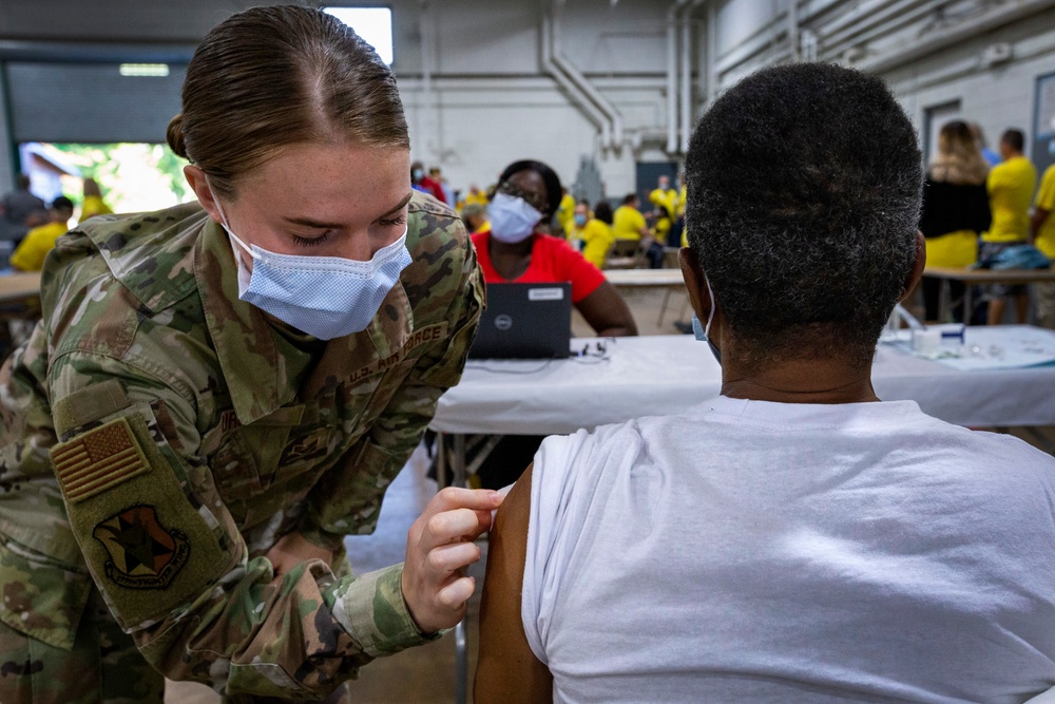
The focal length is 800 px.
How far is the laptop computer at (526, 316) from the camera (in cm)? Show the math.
Endpoints: (479, 321), (571, 321)
True size ≈ 25.6 cm
Size in pixels = 571 - 479 = 92 px
Depth = focal length * true size / size in pixels = 800 * 25.6 / 92 = 222.6 cm
